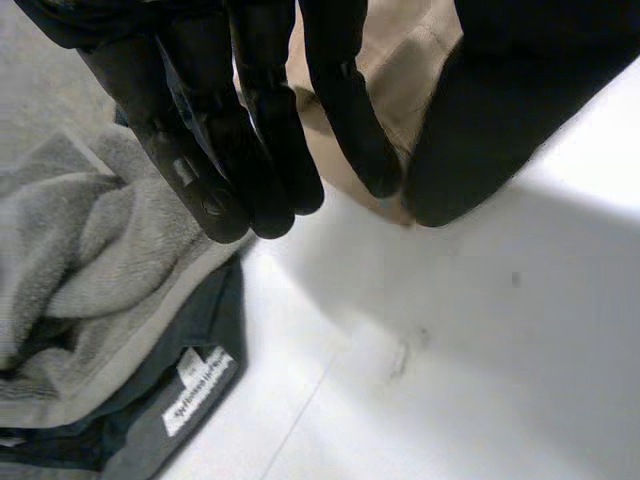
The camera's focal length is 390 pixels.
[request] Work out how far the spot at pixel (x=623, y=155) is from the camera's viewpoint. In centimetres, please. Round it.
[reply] 14 centimetres.
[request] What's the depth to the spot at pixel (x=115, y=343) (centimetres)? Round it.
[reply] 26 centimetres.
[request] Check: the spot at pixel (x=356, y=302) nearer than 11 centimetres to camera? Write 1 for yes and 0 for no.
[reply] 0
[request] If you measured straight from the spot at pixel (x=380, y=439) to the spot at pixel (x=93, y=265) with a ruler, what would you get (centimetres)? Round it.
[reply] 23 centimetres.
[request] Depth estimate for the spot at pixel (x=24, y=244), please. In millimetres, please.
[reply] 271 millimetres.
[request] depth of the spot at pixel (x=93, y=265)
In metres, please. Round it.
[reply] 0.27 metres.
